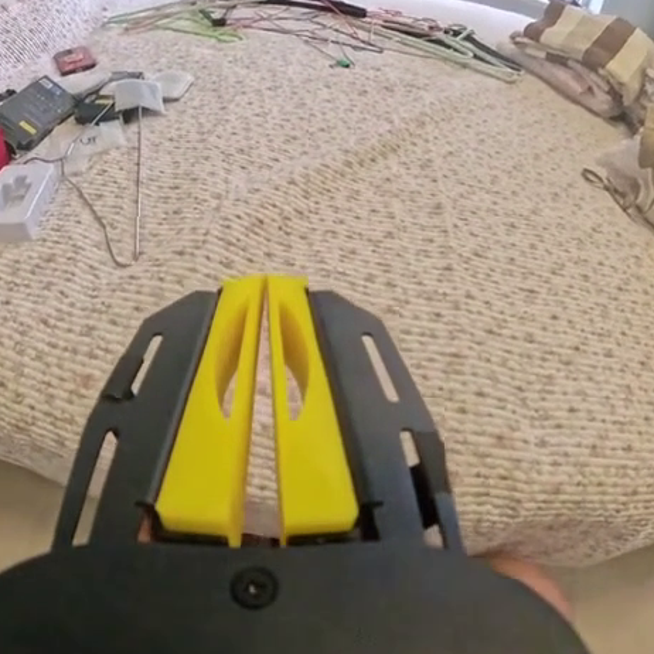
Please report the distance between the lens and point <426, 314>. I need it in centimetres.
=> 41.1 cm.
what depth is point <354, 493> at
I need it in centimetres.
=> 7.1 cm.
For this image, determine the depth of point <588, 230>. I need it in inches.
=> 21.2 in.
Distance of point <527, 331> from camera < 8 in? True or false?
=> False.
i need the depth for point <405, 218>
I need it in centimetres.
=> 49.4 cm.
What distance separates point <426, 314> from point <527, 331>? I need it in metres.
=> 0.121 m.
